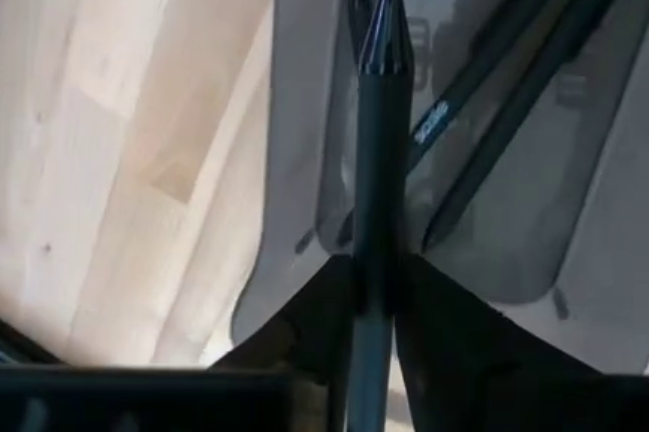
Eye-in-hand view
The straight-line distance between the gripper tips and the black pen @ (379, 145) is 1.3 in.
